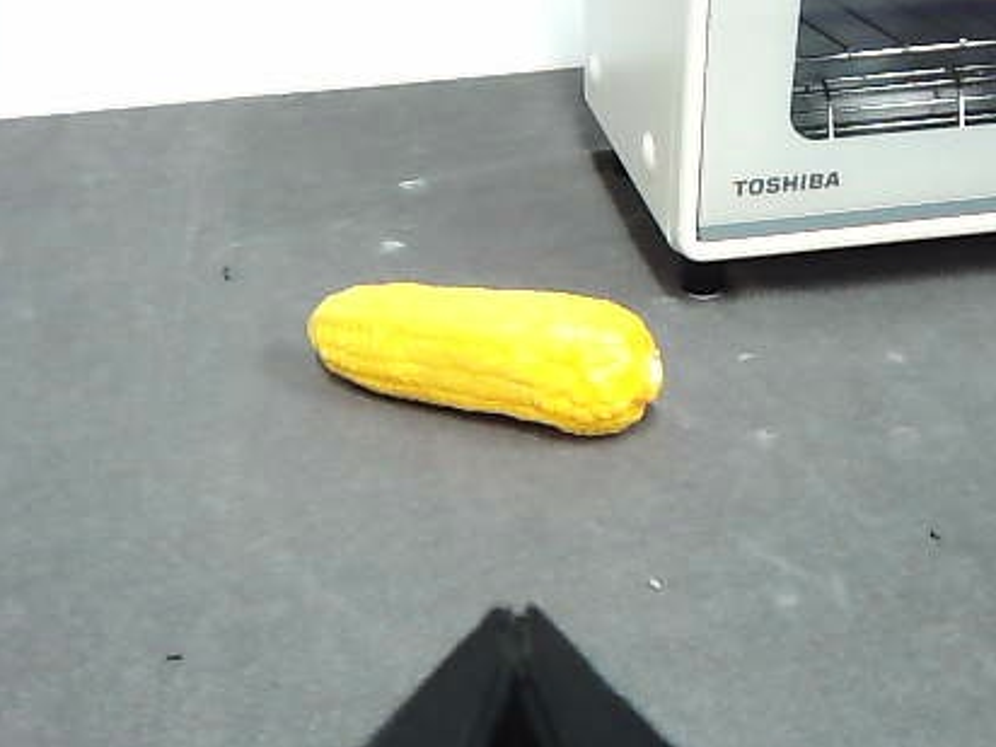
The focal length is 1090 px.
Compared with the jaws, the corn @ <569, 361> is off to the right.
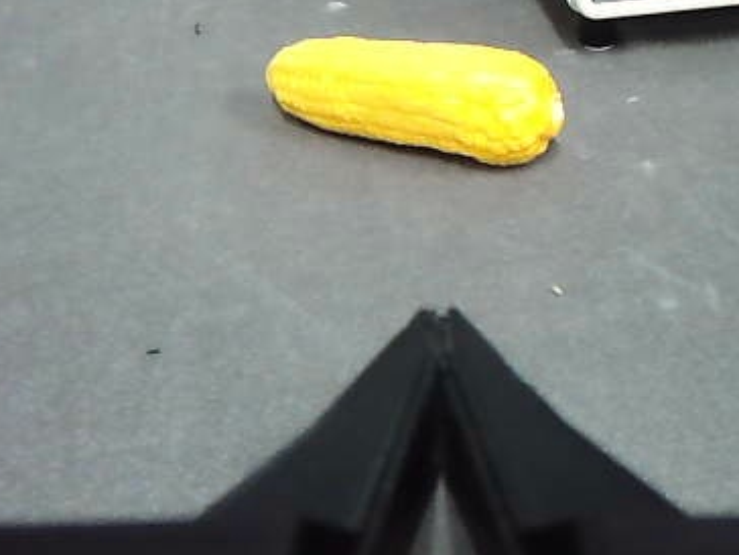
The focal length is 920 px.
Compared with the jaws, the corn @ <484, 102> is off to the right.
